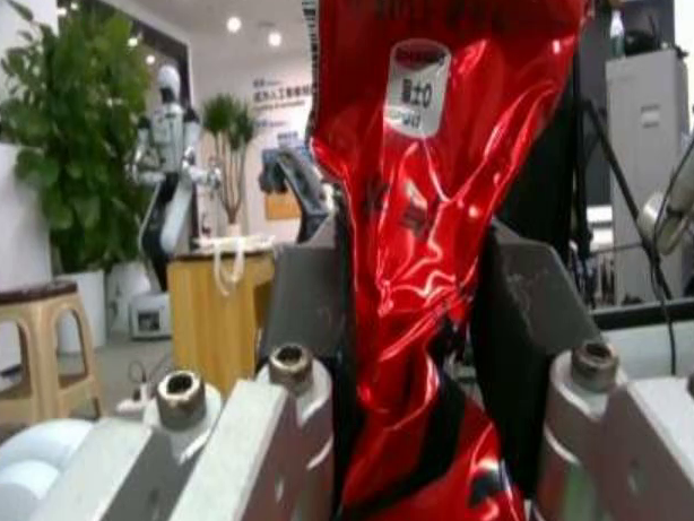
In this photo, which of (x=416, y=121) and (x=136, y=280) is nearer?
(x=416, y=121)

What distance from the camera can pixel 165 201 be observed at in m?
3.714

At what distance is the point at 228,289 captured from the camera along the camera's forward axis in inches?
85.86

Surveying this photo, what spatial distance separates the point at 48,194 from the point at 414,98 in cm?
363.3

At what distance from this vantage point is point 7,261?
9.848ft

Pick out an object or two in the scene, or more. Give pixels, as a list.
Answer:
- can (428,180)

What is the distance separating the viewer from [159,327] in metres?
3.606

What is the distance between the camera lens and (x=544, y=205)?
5.578 feet

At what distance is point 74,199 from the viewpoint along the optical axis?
10.877 feet

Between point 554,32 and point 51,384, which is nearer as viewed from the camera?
point 554,32

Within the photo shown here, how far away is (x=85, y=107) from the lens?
3.367 metres

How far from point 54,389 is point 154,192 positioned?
1.852 meters

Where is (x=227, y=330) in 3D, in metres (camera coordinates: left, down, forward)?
(0.471, 0.207, 2.197)

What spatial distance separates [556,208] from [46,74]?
3.055 metres

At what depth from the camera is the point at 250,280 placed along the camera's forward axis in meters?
2.196

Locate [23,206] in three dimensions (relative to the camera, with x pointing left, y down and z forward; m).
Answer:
(1.830, -0.232, 3.129)

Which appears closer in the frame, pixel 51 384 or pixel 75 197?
pixel 51 384

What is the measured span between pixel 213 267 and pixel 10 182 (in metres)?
1.628
